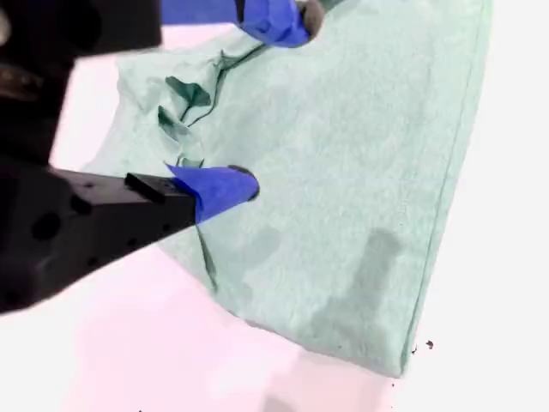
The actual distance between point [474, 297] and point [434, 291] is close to 1.5 centimeters.
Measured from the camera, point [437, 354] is 14.9 centimeters away.
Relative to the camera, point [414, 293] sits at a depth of 15.5 centimeters.
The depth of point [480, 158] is 15.7 centimeters.
